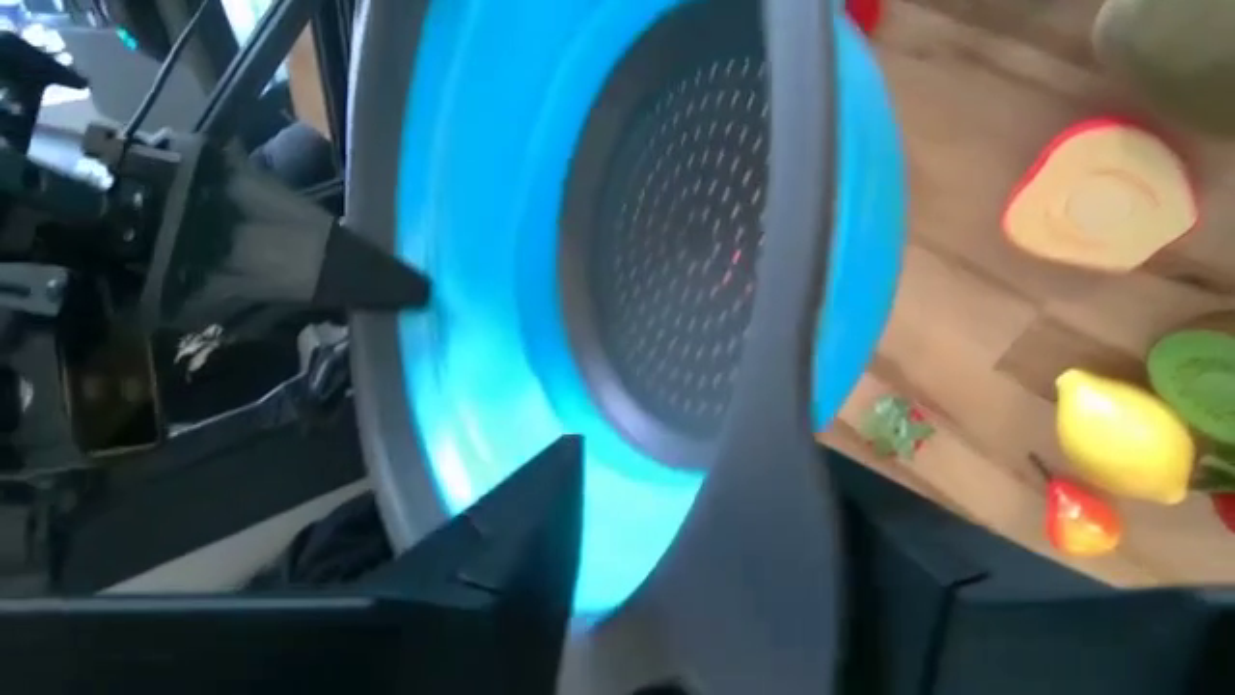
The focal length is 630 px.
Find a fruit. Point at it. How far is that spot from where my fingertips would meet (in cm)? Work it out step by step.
Where the fingertips would meet: pixel (690, 453), depth ≈ 10.9 cm
Fruit: pixel (1125, 441), depth ≈ 24.8 cm
Forward = object depth − fingertip depth = 24.8 − 10.9 = 13.9 cm
Right of the fingertips ≈ 18.9 cm
Down from the fingertips ≈ 1.9 cm
Straight-line distance = √(forward² + right² + down²) = √(13.9² + 18.9² + 1.9²) = 23.5 cm
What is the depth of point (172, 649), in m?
0.033
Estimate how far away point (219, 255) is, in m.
0.193
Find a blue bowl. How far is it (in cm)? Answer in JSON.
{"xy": [516, 64], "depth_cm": 17.5}
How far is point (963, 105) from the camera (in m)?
0.265
